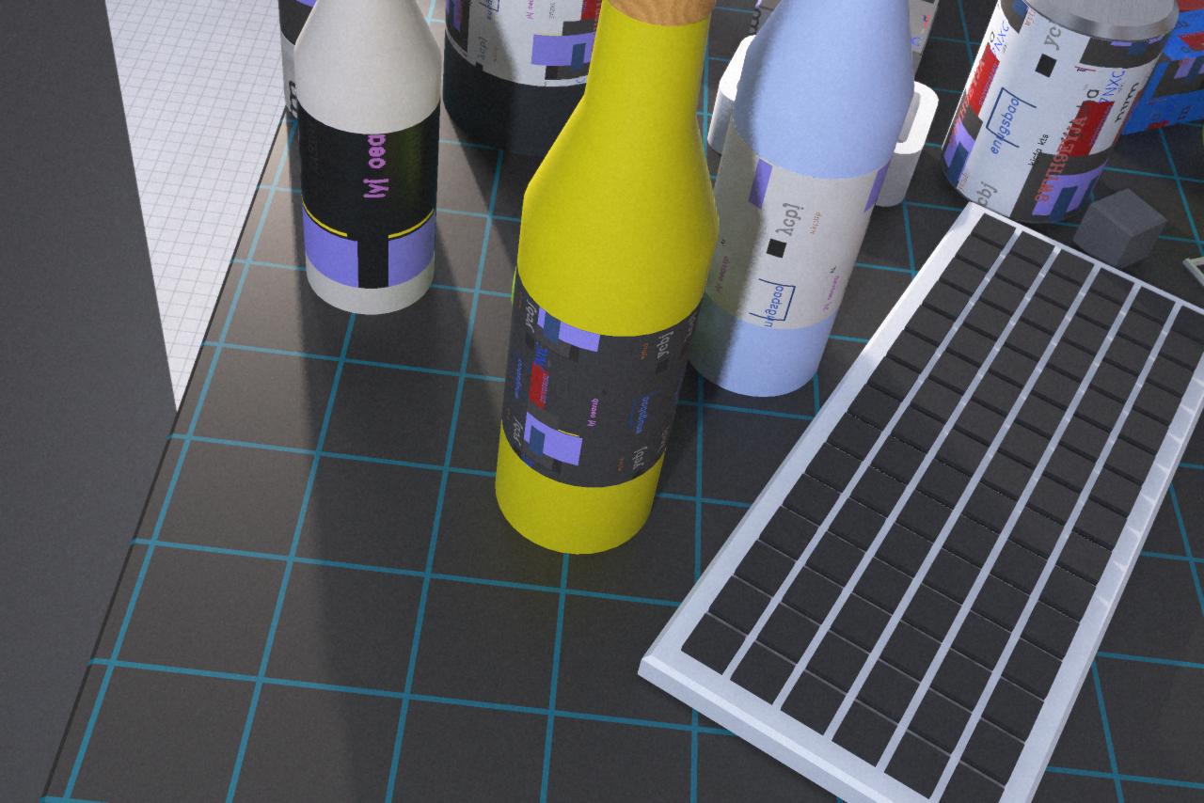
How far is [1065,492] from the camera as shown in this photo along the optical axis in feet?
1.722

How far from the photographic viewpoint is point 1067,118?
23.83 inches

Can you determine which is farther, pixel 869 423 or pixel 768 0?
pixel 768 0

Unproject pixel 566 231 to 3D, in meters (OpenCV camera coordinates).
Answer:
(-0.010, -0.049, 0.395)

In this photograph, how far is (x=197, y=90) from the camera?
1.972 m

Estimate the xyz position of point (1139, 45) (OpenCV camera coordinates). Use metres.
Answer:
(0.226, -0.150, 0.579)

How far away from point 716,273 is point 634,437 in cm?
10.2

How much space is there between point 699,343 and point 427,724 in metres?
0.195

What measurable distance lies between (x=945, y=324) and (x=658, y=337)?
0.204 m

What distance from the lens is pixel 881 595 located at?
48.3 centimetres

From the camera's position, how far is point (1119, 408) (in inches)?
21.96

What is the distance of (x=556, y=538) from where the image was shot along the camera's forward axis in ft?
1.620

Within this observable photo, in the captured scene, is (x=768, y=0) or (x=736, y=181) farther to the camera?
(x=768, y=0)

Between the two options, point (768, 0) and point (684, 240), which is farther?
point (768, 0)

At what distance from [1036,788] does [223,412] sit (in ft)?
1.048

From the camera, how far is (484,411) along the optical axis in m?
0.539

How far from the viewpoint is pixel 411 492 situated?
509mm
